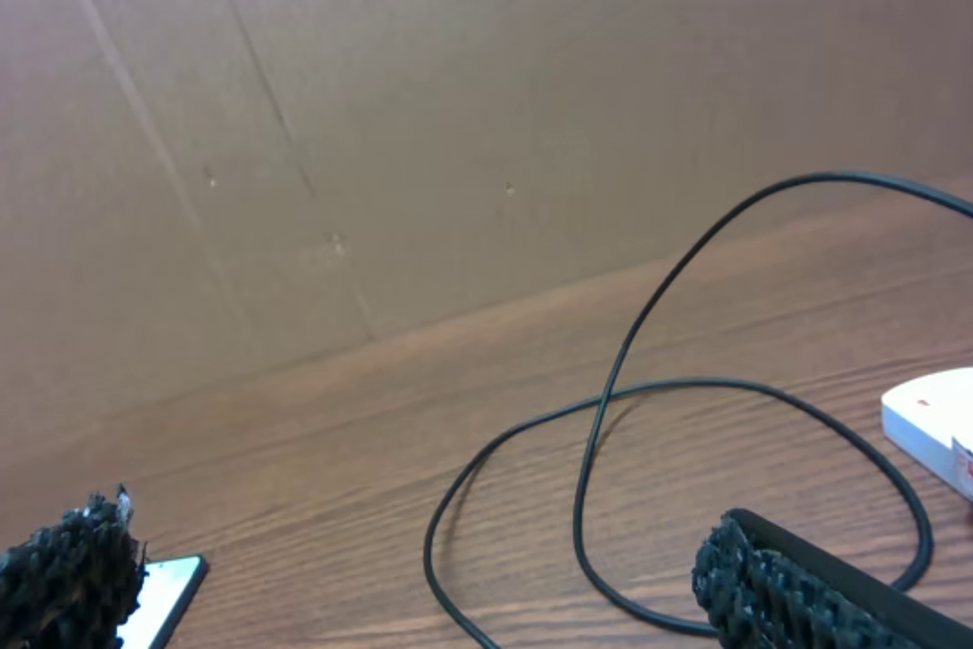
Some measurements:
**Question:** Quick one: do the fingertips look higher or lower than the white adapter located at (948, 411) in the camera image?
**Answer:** lower

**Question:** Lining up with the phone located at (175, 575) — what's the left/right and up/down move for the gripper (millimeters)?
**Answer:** left: 179 millimetres / down: 256 millimetres

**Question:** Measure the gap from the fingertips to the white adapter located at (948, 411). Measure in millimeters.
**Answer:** about 310 millimetres

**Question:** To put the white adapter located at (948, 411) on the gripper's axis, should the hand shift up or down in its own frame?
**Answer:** down

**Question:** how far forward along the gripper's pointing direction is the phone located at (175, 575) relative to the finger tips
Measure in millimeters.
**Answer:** about 220 millimetres

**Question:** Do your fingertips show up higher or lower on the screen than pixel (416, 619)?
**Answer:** higher

